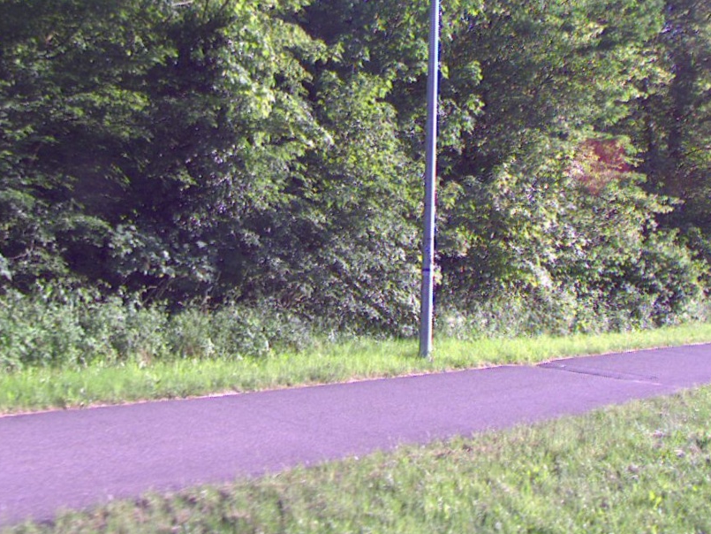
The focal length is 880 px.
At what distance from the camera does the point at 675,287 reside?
24.6 meters

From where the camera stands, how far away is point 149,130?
37.8 feet

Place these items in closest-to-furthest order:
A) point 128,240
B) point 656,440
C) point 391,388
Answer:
point 656,440, point 391,388, point 128,240

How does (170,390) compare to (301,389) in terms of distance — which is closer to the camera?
(170,390)

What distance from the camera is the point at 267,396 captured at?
972 centimetres

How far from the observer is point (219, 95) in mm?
11810

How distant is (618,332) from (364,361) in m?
10.3

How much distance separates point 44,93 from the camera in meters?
13.1

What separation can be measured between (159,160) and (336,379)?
393 cm

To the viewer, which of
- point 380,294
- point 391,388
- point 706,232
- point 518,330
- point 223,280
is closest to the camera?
point 391,388

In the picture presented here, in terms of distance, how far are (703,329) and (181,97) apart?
16.1m

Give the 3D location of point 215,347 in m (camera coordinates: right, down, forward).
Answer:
(-1.81, 1.01, 11.23)

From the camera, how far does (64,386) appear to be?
8.54 meters

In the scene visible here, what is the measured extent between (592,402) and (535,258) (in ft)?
24.6

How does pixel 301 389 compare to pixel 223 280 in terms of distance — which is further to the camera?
pixel 223 280

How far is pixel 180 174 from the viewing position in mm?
12278

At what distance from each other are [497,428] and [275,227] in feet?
19.5

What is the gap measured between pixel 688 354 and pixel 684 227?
1375cm

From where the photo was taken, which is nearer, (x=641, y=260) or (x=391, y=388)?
(x=391, y=388)

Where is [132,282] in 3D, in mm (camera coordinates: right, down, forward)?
(-3441, 223, 13229)

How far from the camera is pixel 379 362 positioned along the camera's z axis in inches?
495

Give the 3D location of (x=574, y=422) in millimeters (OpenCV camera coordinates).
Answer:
(2080, 1467, 9253)

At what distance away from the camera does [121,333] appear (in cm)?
1069
